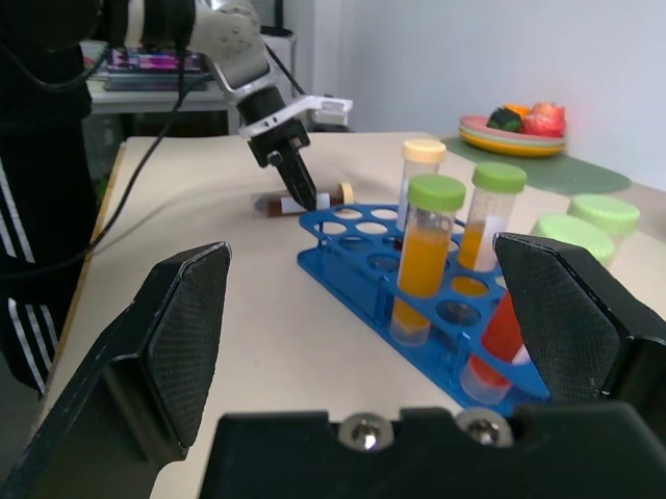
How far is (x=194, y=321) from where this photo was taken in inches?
3.04

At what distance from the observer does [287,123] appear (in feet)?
1.40

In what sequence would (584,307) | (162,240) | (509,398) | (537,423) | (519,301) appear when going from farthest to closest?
(162,240) > (509,398) > (519,301) > (584,307) > (537,423)

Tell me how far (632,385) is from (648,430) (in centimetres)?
1.9

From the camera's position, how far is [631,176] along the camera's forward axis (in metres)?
0.71

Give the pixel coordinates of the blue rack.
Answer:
(353, 265)

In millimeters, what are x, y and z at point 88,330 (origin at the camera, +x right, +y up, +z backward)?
(-166, -58, -285)

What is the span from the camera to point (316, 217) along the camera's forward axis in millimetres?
371

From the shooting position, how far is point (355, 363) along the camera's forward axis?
279 mm

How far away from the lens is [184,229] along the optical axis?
0.43 m

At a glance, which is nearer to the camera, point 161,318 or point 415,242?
point 161,318

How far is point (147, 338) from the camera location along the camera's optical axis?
0.204 feet

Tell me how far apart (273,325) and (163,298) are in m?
0.24

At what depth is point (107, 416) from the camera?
0.192ft

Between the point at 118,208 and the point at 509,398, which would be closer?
the point at 509,398

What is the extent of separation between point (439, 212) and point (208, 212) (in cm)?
30.0

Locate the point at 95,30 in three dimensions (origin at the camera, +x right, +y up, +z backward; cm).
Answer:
(-17.6, 16.3, -31.0)
